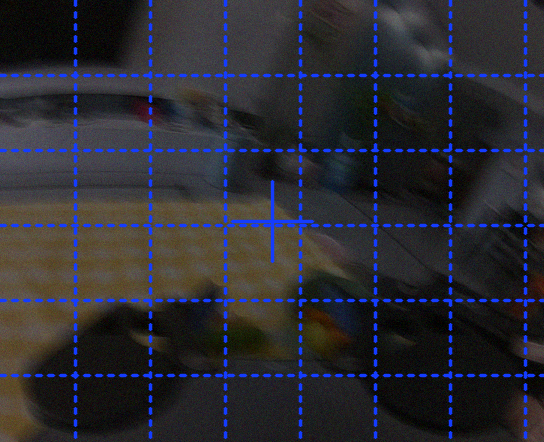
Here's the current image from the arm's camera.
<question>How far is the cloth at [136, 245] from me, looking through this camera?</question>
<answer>I'd say 0.43 m.</answer>
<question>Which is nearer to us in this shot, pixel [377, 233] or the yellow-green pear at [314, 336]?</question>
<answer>The nearer one is the yellow-green pear at [314, 336].</answer>
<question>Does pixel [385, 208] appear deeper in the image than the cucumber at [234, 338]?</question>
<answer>yes</answer>
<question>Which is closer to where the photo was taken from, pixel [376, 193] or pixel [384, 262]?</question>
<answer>Pixel [384, 262] sits closer.</answer>
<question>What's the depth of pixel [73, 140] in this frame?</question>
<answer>Somewhere near 1.14 m.</answer>
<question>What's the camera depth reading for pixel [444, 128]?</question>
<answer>Close to 3.54 m.</answer>
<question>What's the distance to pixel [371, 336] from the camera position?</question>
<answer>0.07 m.</answer>
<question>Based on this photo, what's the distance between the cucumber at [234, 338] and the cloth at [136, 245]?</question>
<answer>About 0.26 m, straight-line.</answer>
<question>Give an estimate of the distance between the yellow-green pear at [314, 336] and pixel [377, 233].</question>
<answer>I'd say 1.86 m.</answer>
